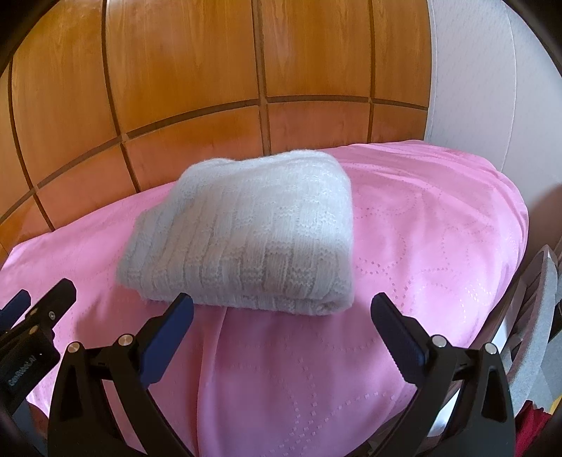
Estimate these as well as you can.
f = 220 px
Okay, how far behind pixel x=285, y=80 does pixel x=391, y=140 sit? 26 cm.
Distance, pixel x=237, y=50 to pixel x=235, y=398? 68 cm.
What's the straight distance from pixel x=391, y=140 over to pixel x=359, y=384? 91 cm.
